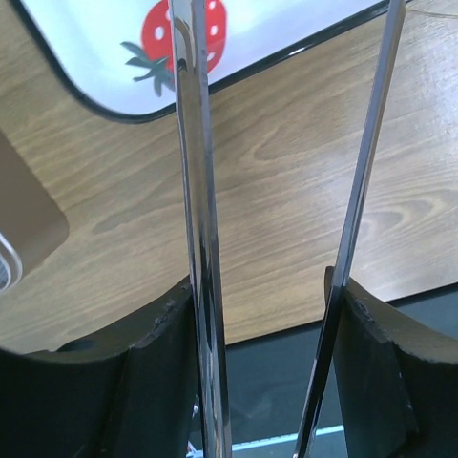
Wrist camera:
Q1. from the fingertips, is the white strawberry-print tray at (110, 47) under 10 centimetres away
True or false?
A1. False.

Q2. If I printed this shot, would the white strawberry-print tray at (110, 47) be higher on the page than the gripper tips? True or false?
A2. True.

